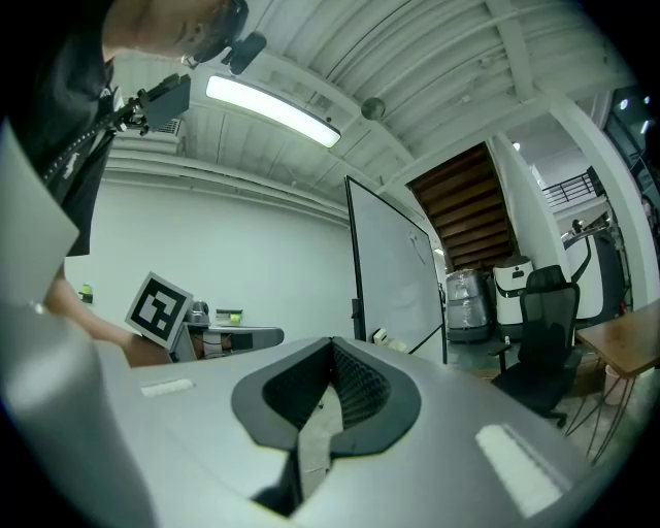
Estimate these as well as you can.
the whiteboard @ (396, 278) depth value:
0.74 m
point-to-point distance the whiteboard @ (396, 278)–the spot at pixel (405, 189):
1.92 m
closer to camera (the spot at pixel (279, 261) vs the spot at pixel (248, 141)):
the spot at pixel (248, 141)
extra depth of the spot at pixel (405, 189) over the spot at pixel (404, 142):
0.55 m
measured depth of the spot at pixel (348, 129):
1.39 m
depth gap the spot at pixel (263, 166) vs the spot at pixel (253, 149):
0.28 m
